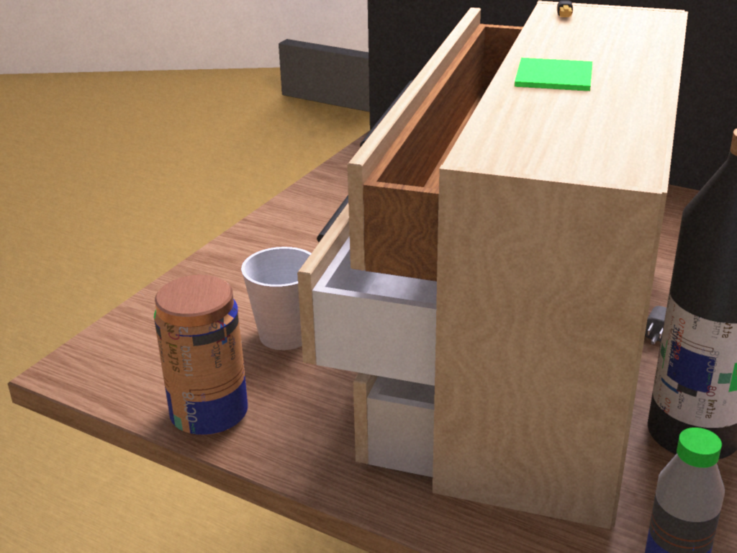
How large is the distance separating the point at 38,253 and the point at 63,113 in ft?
3.433

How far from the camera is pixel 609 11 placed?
1053 millimetres

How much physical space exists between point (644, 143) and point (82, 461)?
146.2 centimetres

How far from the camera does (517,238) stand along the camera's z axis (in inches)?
28.48

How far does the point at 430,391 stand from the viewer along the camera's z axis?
99.2cm

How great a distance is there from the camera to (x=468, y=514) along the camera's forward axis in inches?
33.70

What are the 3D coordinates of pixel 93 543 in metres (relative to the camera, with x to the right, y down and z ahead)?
(-0.487, 0.472, 1.714)

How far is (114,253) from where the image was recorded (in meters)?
2.609

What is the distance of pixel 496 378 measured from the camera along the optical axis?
0.794 metres

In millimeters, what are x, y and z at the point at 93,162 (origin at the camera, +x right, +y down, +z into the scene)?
(-886, -368, 3122)

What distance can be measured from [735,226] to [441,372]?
0.269 m

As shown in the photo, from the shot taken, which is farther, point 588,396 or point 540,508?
point 540,508

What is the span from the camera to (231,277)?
1.212 meters

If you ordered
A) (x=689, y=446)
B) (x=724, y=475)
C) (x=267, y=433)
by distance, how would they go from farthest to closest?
(x=267, y=433) → (x=724, y=475) → (x=689, y=446)

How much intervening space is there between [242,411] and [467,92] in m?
0.421

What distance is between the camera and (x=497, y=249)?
0.733 m
